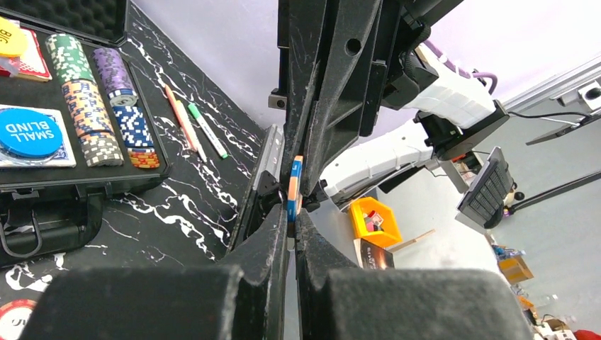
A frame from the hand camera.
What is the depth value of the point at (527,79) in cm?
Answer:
The point at (527,79) sits about 71.7 cm away.
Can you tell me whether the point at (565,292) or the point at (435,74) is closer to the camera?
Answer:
It's the point at (435,74).
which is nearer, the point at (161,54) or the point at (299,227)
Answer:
It's the point at (299,227).
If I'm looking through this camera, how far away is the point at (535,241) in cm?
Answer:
That's 241.0 cm.
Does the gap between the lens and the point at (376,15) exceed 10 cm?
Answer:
yes
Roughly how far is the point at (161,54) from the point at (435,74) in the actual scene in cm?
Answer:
Straight line: 52.1 cm.
